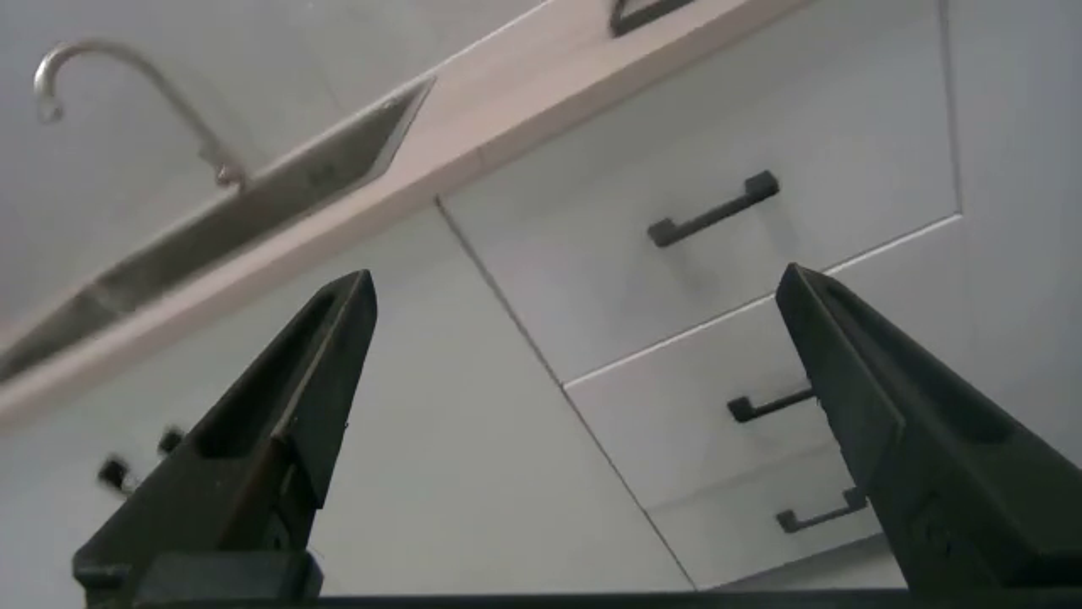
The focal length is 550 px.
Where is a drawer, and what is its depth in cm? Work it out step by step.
Position in the image: (814, 107)
Endpoints: (493, 278), (943, 82)
Size in the image = √((943 - 493)² + (278 - 82)²) = 491 px
Real size ≈ 38.5 cm
Distance from the camera = focal length × real size / size in the image = 550 × 38.5 / 491 = 43.1 cm
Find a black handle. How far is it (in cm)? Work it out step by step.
Position in the image: (666, 230)
Endpoints: (651, 239), (777, 179)
Size in the image = √((777 - 651)² + (239 - 179)²) = 140 px
Real size ≈ 10.9 cm
Distance from the camera = focal length × real size / size in the image = 550 × 10.9 / 140 = 42.8 cm
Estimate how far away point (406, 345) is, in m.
0.502
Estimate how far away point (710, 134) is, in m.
0.422
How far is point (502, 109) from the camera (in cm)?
47.0
